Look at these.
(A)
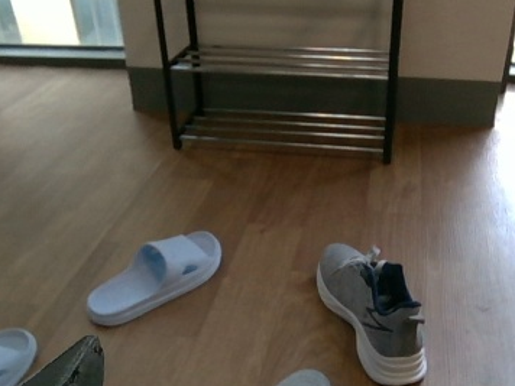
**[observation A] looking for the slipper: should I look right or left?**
left

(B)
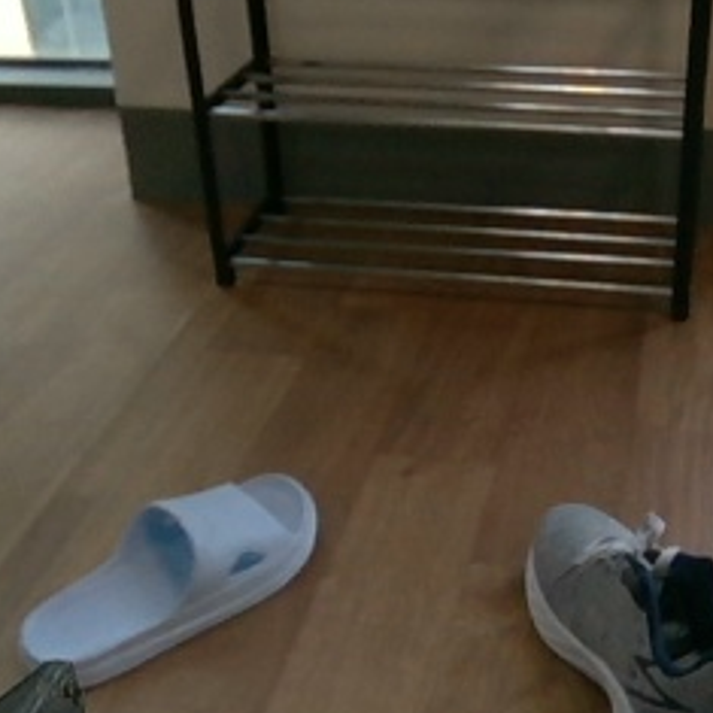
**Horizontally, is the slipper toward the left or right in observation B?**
left

